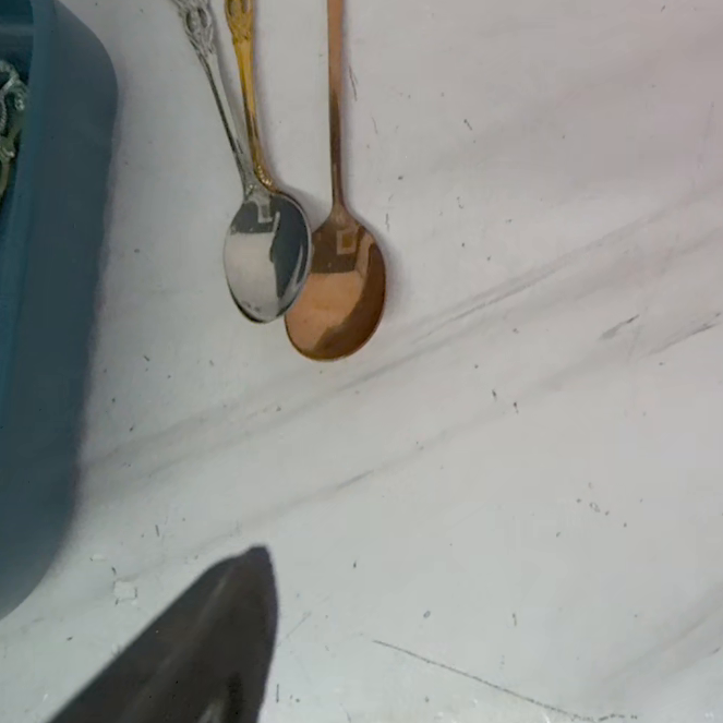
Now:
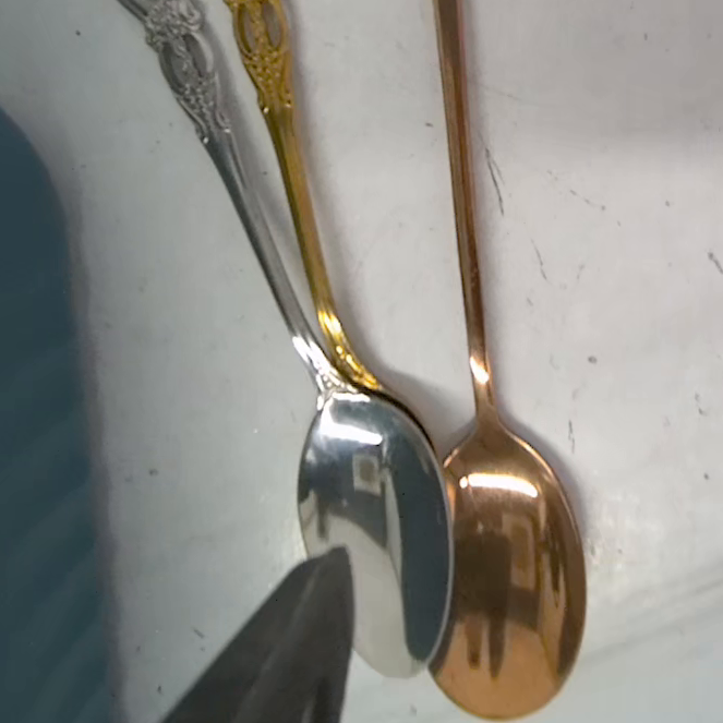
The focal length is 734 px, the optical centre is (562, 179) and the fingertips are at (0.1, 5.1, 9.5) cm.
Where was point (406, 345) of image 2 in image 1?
[296, 171]
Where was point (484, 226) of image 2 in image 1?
[345, 106]
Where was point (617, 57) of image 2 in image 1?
[418, 23]
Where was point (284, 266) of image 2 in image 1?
[234, 127]
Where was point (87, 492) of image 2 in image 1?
[97, 252]
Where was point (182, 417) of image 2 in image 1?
[160, 216]
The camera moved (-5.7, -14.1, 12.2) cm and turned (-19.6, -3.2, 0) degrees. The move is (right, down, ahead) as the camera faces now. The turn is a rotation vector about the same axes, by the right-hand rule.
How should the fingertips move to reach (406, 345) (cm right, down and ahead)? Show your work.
In image 1: (296, 171)
Lens distortion: small
Corrected for the turn = (296, 171) rotated by (19.6, 3.2, 0) degrees = (326, -89)
Shift in y = -89 - 345 = -434 px
Pixels from centre = -89 - 179 = -268 px
Depth = (focal length * move down - pixels from centre * move ahead) / shift = (734 * (-14.1) - (-268) * 12.2) / (-434) = (-10349.4 - (-3269.6)) / (-434) = -7079.8 / (-434) = 16.3 cm
Right of the camera: about -3.4 cm
Down from the camera: about 3.4 cm
Offset = (right, down, depth) - fingertips = (-3.4, 3.4, 16.3) - (0.1, 5.1, 9.5) = (-3.5, -1.7, 6.8) cm
Would the fingertips close on that exact spot? no
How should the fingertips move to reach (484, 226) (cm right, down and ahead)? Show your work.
In image 1: (345, 106)
Lens distortion: small
Corrected for the turn = (345, 106) rotated by (19.6, 3.2, 0) degrees = (370, -164)
Shift in y = -164 - 226 = -390 px
Pixels from centre = -164 - 179 = -343 px
Depth = (focal length * move down - pixels from centre * move ahead) / shift = (734 * (-14.1) - (-343) * 12.2) / (-390) = (-10349.4 - (-4184.6)) / (-390) = -6164.8 / (-390) = 15.8 cm
Right of the camera = (x - centre x) * depth / focal length = (484 - 562) * 15.8 / 734 = -1.7 cm
Down from the camera = (y - centre y) * depth / focal length = (226 - 179) * 15.8 / 734 = 1.0 cm
Offset = (right, down, depth) - fingertips = (-1.7, 1.0, 15.8) - (0.1, 5.1, 9.5) = (-1.8, -4.1, 6.3) cm
Would the fingertips close on that exact spot? no
